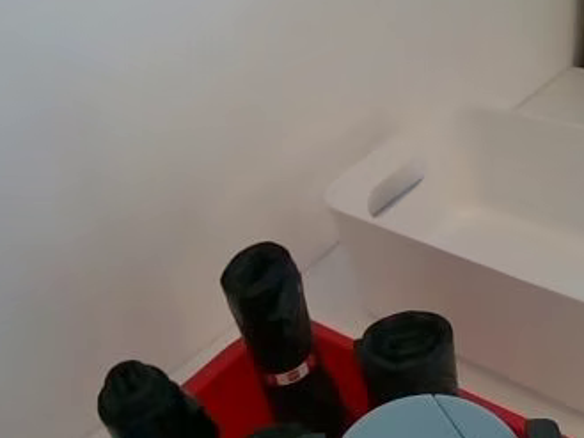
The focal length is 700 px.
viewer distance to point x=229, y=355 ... 495 mm.
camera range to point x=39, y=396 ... 515 mm.
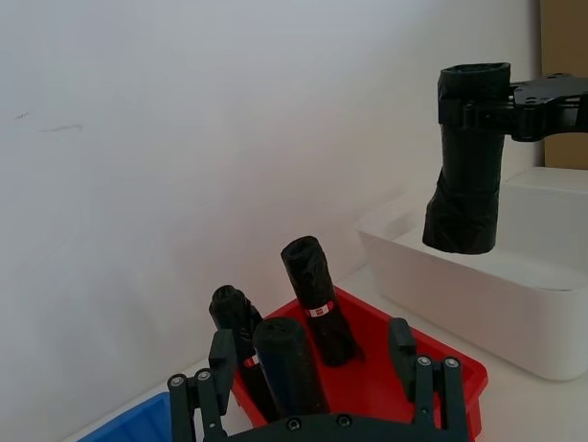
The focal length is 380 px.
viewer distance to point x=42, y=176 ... 410 mm.
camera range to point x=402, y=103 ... 636 mm.
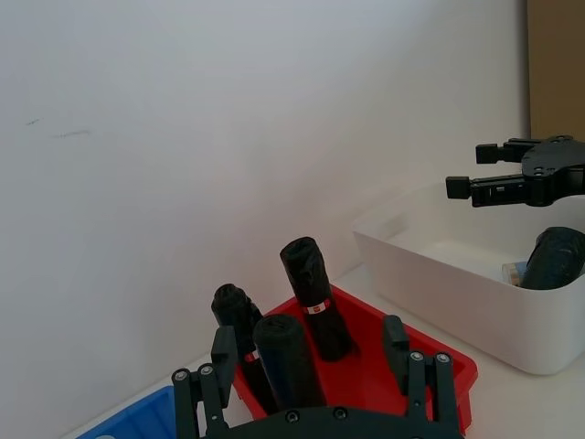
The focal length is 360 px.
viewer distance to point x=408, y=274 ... 453 mm.
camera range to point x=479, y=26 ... 709 mm.
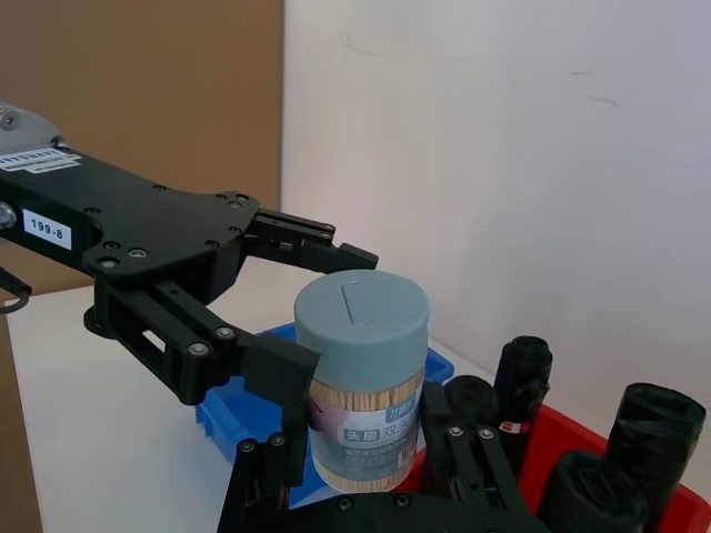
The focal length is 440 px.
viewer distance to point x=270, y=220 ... 200 mm.
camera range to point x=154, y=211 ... 162 mm.
